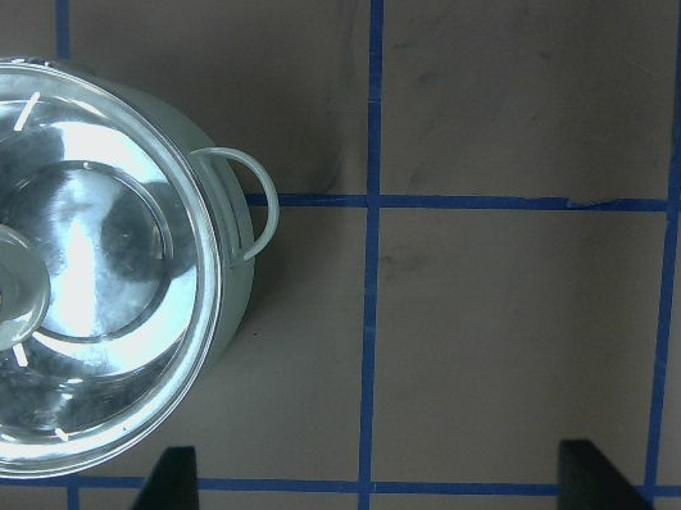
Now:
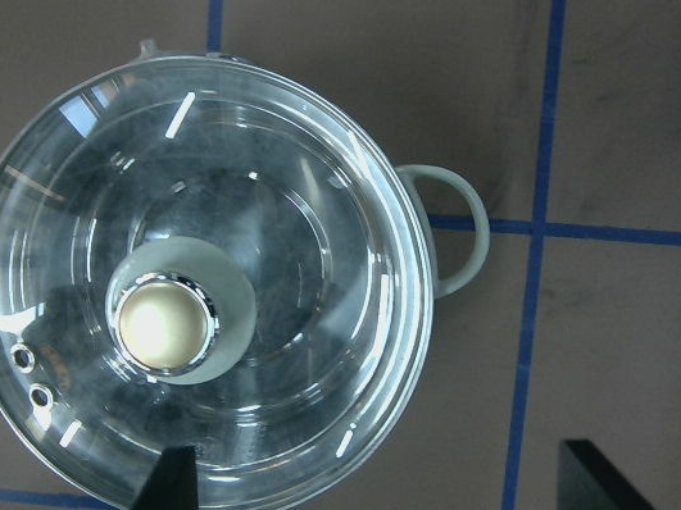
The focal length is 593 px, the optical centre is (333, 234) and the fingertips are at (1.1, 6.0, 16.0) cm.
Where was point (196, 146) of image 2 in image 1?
[33, 145]
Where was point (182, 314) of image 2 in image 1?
out of view
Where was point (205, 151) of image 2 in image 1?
[43, 149]
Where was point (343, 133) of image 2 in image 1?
[137, 123]
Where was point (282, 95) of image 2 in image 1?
[83, 93]
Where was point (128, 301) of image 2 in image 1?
out of view
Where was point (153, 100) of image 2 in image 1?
out of view
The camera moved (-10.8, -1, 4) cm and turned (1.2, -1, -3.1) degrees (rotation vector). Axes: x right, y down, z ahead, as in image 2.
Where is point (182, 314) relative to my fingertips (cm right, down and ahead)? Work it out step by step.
Same point in image 1: out of view, so can't triangulate
Estimated depth ≈ 24.0 cm
Right of the camera = (x - centre x) × depth / focal length = (182 - 333) × 24.0 / 593 = -6.1 cm
Down from the camera = (y - centre y) × depth / focal length = (314 - 234) × 24.0 / 593 = 3.2 cm
Offset = (right, down, depth) - fingertips = (-6.1, 3.2, 24.0) - (1.1, 6.0, 16.0) = (-7.2, -2.8, 8.0) cm
Is that point where the fingertips would close? no
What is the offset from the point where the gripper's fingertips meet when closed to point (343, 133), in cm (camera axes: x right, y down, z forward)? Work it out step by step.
Same point in image 1: (137, 123)
Lens distortion: small
With the camera's turn undone = (137, 123) rotated by (-1.2, 1, 3.1) degrees = (155, 126)
Shift in x = 155 - 343 = -188 px
Pixels from centre = 155 - 333 = -178 px
Depth = (focal length × move right - pixels from centre × move ahead) / shift = (593 × (-10.8) - (-178) × 4) / (-188) = (-6404.4 - (-712)) / (-188) = -5692.4 / (-188) = 30.3 cm
Right of the camera = (x - centre x) × depth / focal length = (343 - 333) × 30.3 / 593 = 0.5 cm
Down from the camera = (y - centre y) × depth / focal length = (133 - 234) × 30.3 / 593 = -5.2 cm
Offset = (right, down, depth) - fingertips = (0.5, -5.2, 30.3) - (1.1, 6.0, 16.0) = (-0.6, -11.2, 14.3) cm
Is that point where the fingertips would close? no
